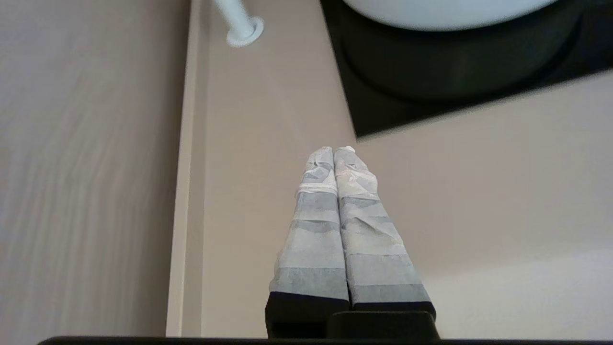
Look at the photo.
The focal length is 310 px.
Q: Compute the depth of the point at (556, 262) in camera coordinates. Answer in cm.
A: Approx. 23.7 cm
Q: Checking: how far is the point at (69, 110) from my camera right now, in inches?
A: Approx. 10.7 in
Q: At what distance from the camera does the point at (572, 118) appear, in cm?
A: Approx. 27.8 cm
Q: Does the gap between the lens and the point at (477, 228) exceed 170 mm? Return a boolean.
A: True
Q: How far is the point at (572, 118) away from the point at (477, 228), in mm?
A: Approx. 136 mm
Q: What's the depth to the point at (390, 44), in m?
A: Approx. 0.363 m
